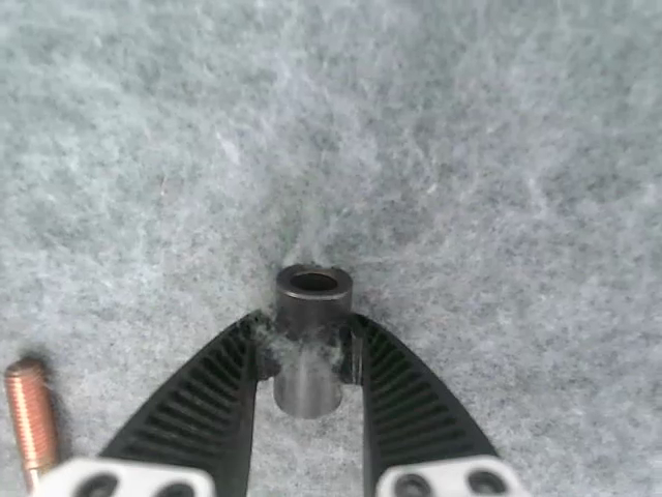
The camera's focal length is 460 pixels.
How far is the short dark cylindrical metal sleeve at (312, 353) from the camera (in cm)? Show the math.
Physical size ≈ 3.5 cm
Edges: (311, 418), (314, 266)
Size in pixels = sqrt((314 - 311)^2 + (418 - 266)^2) = 152 px
Distance from the camera = focal length * physical size / size in pixels = 460 * 3.5 / 152 = 10.6 cm
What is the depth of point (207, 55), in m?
0.098
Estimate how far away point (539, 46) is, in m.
0.096
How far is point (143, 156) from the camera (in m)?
0.107
